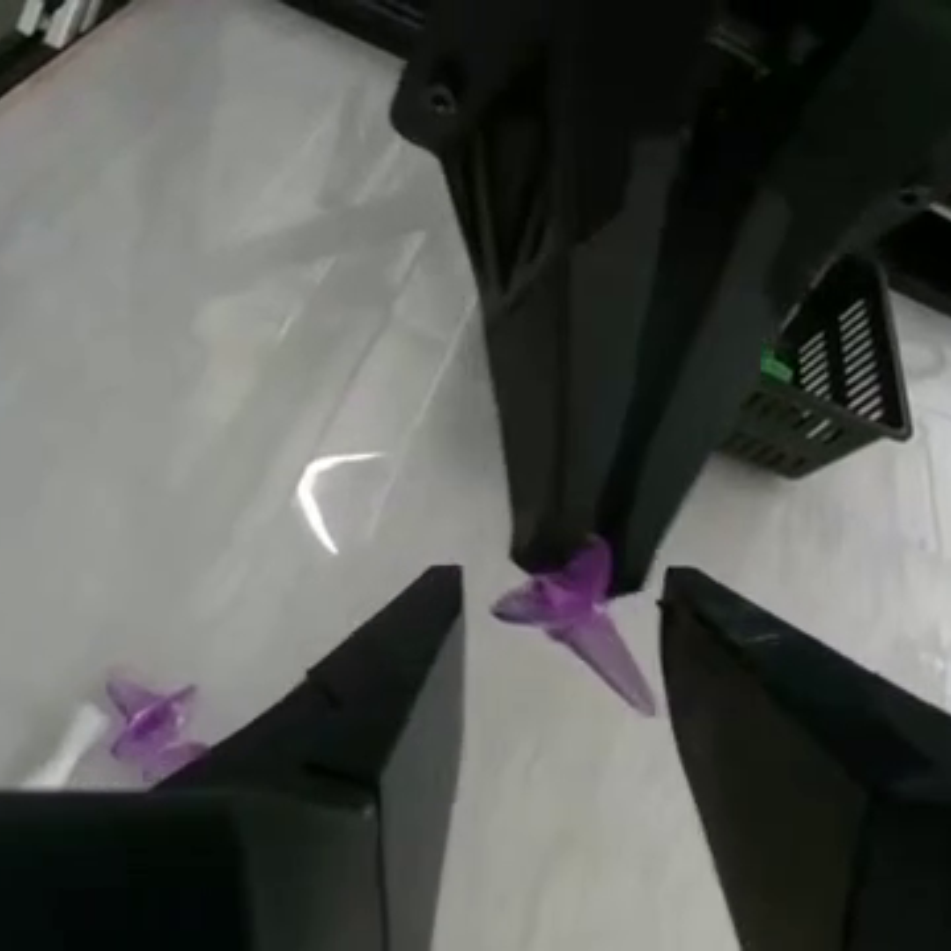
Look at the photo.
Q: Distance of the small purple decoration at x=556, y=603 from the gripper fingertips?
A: 10 millimetres.
